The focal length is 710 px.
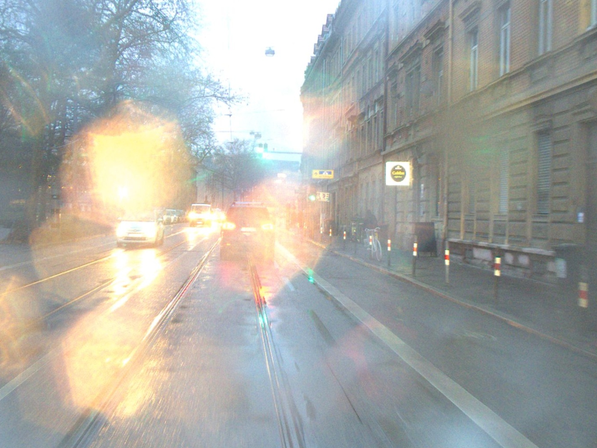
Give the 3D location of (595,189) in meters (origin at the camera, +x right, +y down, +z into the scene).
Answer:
(6.19, -0.69, 15.25)

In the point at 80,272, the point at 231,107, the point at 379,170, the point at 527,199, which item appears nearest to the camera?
the point at 80,272

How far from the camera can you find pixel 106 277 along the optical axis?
15.7 metres

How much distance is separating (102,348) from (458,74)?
18.6 meters

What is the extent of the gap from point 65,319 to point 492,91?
14469 millimetres

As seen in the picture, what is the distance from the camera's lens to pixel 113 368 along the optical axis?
277 inches

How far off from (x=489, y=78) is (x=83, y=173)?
170 ft

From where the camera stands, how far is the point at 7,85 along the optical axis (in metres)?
21.2

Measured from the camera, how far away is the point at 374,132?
38433 millimetres

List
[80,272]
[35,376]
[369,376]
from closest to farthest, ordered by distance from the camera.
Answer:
[35,376]
[369,376]
[80,272]

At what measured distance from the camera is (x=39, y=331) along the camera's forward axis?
8.67m

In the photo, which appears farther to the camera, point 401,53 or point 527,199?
point 401,53

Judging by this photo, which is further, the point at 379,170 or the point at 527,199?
the point at 379,170

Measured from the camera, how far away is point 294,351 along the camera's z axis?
794cm

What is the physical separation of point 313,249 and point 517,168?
27.2 metres

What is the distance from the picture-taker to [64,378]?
638 cm

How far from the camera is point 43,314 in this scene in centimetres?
998

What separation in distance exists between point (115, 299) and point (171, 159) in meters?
41.7

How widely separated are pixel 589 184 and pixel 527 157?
2835 millimetres

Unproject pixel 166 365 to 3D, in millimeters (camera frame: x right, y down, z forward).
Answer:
(-1331, 1363, 7176)

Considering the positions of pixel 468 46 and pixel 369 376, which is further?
pixel 468 46

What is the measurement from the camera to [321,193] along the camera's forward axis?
167 ft

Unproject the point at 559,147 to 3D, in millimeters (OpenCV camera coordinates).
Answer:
(5774, -1607, 16116)
